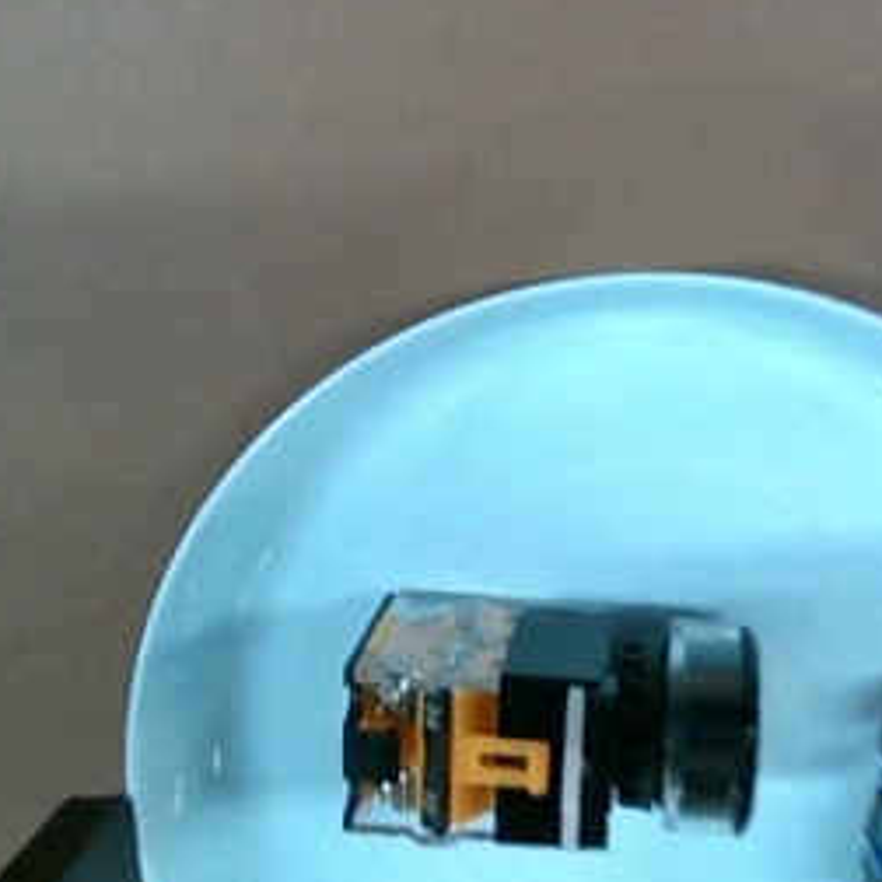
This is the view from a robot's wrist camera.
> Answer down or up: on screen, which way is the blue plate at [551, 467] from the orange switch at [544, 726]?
up
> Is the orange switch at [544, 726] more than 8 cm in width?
no
